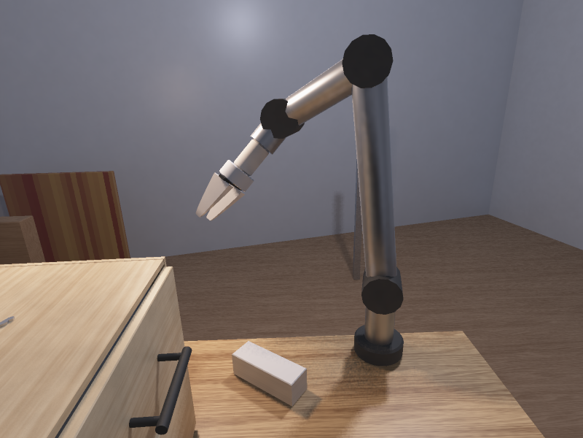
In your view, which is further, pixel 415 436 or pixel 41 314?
pixel 415 436

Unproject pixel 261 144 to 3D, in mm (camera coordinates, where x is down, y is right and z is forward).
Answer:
(-143, -59, 684)

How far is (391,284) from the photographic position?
62.2cm

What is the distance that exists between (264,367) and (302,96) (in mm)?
479

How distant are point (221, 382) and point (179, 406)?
0.606 feet

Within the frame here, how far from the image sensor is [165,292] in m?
0.433

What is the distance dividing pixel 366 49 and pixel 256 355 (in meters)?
0.541

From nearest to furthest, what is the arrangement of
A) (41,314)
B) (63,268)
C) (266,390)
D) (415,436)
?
(41,314) < (63,268) < (415,436) < (266,390)

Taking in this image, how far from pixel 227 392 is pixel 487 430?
42.3cm

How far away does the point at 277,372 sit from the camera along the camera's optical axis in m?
0.605

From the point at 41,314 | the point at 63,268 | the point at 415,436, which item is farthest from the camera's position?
the point at 415,436

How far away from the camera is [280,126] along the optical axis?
0.667 metres

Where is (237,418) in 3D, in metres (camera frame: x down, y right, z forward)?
(0.324, -0.088, 0.574)

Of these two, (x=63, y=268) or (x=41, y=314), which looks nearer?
(x=41, y=314)

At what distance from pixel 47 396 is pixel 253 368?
1.343ft

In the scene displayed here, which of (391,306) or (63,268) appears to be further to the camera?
(391,306)

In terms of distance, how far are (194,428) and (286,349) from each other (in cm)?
23.7

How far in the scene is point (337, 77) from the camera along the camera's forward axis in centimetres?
56.4

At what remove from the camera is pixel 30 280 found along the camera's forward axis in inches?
16.61

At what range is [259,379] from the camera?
2.050 ft

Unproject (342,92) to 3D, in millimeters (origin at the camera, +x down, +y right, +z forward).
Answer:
(-207, 84, 577)

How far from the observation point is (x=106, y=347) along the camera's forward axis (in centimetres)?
30.5

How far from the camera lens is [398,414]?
57.4cm
